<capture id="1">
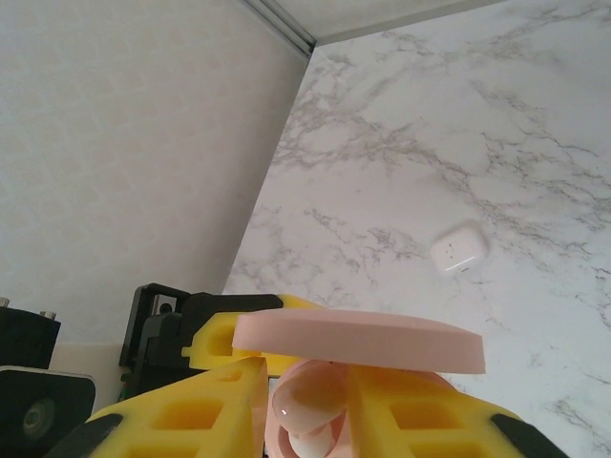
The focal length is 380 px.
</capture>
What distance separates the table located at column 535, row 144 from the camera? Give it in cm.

Maybe 40.2 cm.

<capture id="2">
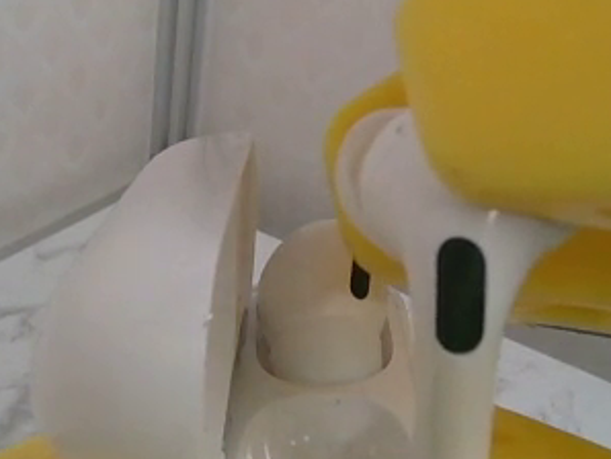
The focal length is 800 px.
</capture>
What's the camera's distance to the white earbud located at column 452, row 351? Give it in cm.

5.8 cm.

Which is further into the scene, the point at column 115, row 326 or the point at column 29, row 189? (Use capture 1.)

My answer is the point at column 115, row 326.

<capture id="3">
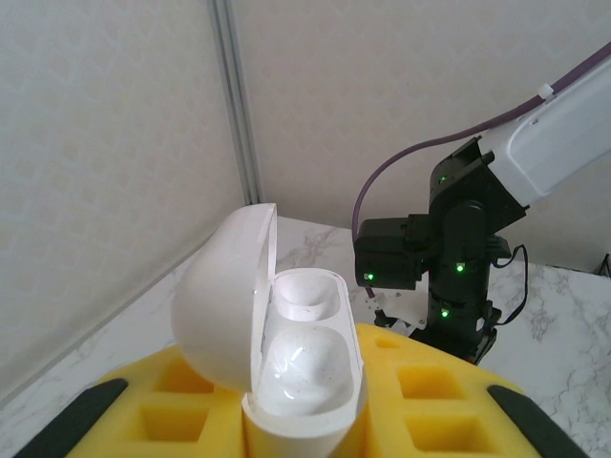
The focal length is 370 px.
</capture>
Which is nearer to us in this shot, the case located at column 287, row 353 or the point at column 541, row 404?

The case located at column 287, row 353.

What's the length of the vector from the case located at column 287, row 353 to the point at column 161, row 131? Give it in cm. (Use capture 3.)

Close to 67.1 cm.

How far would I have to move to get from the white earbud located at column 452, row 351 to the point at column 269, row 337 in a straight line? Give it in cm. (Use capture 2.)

Close to 3.1 cm.

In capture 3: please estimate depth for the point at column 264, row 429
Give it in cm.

Approximately 5.4 cm.

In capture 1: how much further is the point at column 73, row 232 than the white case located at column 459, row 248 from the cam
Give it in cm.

The gap is 17.6 cm.

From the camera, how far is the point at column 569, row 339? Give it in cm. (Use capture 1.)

Somewhere near 33.2 cm.

